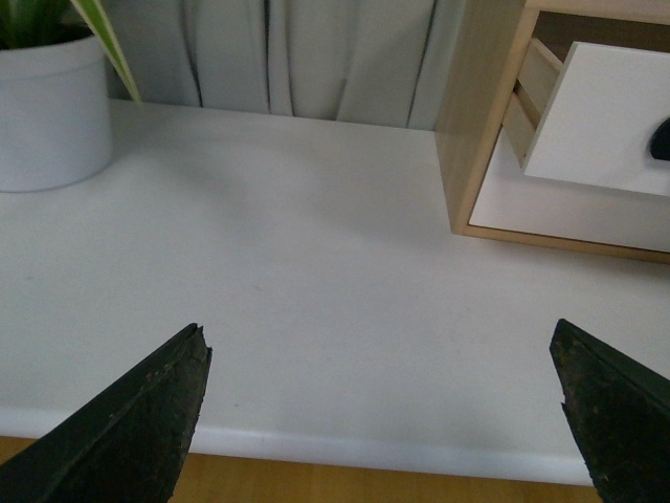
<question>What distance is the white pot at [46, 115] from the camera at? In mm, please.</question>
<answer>378 mm, roughly.</answer>
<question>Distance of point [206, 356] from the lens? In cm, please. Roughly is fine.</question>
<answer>Depth: 10 cm.</answer>
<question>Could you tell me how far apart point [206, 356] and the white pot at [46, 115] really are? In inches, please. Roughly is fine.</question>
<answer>Estimated: 16 in.</answer>
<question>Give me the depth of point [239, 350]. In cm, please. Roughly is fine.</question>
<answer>Close to 29 cm.</answer>
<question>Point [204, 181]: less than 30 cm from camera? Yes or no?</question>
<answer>no</answer>
